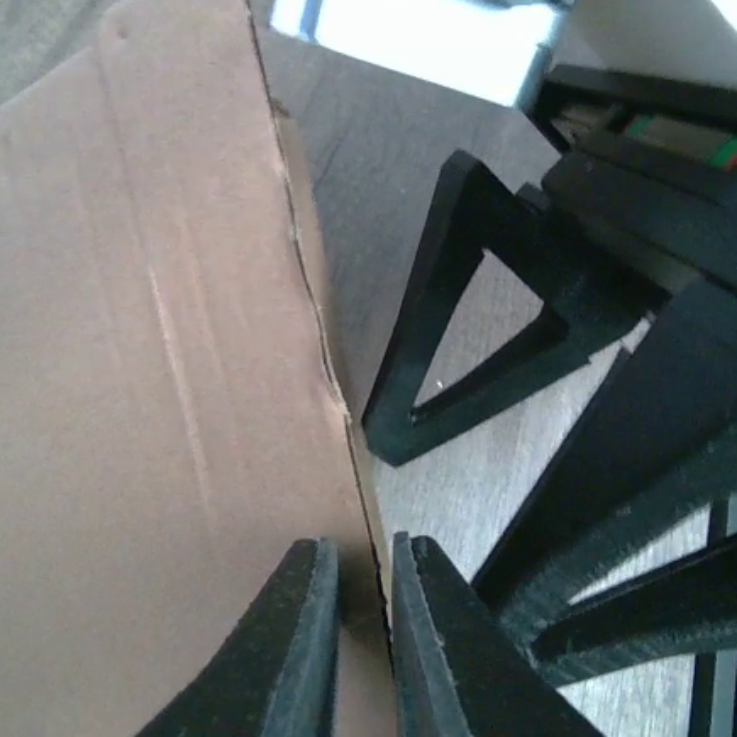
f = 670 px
To line the gripper up with the corrugated brown paper box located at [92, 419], it should move 0.053 metres to the left and 0.003 metres up.
The fingertips would draw level with the corrugated brown paper box after a forward move of 0.038 metres.
